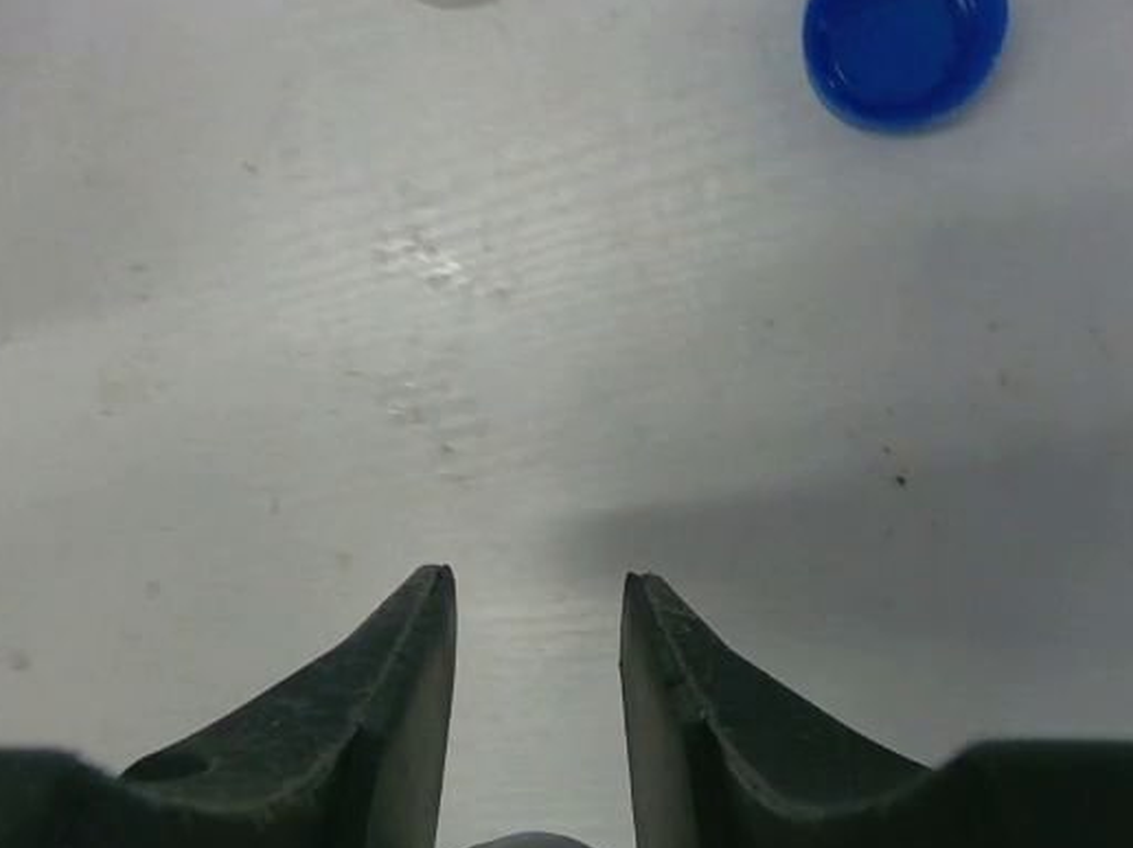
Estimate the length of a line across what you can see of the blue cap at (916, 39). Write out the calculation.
Real span ≈ 3.0 cm
Edges: (805, 39), (1002, 39)
Span in pixels = 1002 − 805 = 197 px
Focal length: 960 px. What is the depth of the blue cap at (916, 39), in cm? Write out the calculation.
Depth = focal length × real span ÷ span in pixels = 960 × 3.0 ÷ 197 = 14.6 cm
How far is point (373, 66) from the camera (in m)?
0.177
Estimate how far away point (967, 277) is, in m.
0.161
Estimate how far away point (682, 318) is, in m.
0.173
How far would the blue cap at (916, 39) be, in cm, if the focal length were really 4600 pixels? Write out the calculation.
Depth = focal length × real span ÷ span in pixels = 4600 × 3.0 ÷ 197 = 70.1 cm
